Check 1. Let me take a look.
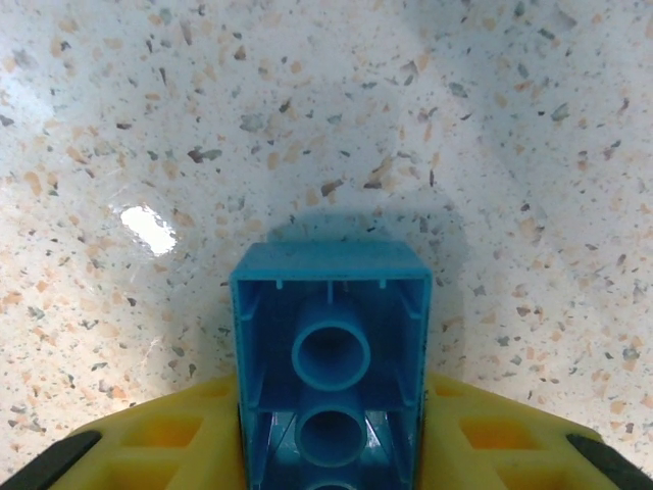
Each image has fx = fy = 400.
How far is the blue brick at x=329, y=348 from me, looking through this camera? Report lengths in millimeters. around 76 mm
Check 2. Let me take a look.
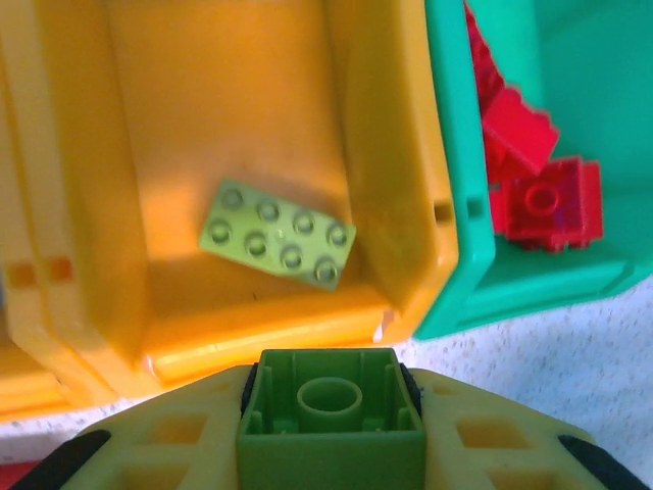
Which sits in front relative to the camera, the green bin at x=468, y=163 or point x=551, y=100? the green bin at x=468, y=163
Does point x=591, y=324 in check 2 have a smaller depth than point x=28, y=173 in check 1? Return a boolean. false
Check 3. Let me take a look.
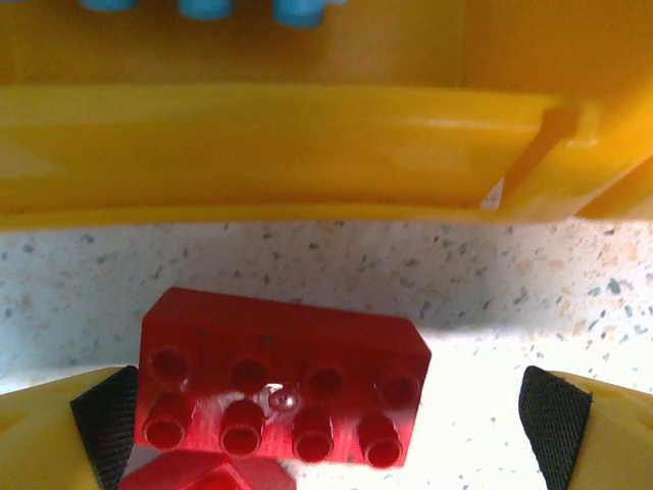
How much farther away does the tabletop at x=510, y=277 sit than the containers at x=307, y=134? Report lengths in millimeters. around 53 mm
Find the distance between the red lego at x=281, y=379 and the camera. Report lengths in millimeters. around 88 mm
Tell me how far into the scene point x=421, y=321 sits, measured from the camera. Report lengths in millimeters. around 108 mm
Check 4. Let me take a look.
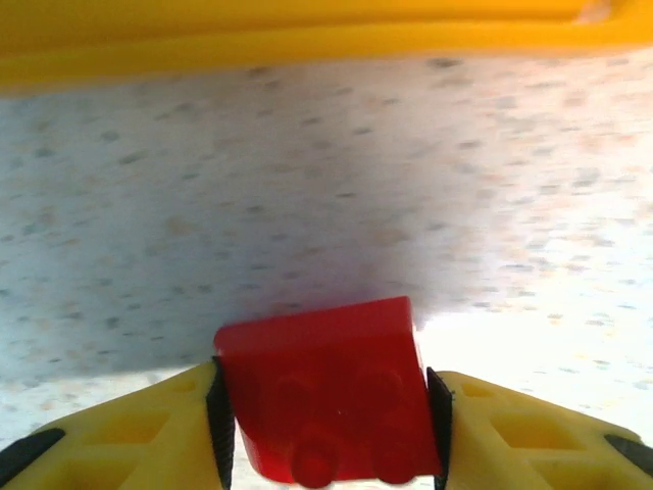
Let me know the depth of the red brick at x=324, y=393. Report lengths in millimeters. around 81 mm
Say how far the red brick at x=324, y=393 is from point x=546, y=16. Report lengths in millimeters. around 95 mm
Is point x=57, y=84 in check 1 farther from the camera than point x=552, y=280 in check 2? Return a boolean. false
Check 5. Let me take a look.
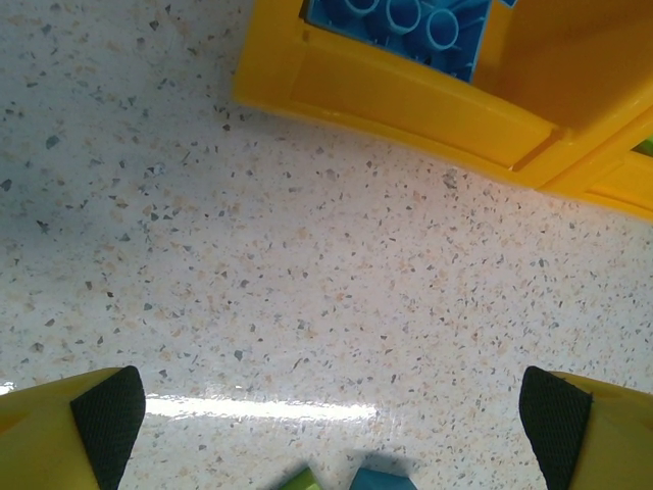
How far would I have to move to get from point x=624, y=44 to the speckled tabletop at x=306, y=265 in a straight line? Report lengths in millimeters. around 128 mm
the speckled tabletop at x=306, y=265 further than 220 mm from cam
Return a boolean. false
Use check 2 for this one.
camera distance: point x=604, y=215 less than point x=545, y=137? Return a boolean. false
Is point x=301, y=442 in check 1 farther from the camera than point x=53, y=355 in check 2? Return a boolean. false
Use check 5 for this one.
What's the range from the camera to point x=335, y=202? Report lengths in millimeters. around 159 mm
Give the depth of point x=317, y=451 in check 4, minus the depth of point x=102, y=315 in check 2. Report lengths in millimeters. -35 mm
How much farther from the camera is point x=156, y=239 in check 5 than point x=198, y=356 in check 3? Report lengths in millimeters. 53 mm
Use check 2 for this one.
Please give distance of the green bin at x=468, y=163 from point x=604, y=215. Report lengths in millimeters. around 119 mm
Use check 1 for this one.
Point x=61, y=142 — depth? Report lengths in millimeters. around 78 mm
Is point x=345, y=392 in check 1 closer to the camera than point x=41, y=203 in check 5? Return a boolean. true
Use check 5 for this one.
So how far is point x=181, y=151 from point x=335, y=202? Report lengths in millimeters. around 60 mm
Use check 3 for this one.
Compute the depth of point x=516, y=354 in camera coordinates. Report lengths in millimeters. around 113 mm
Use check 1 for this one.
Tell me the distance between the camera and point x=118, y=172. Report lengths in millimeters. around 80 mm
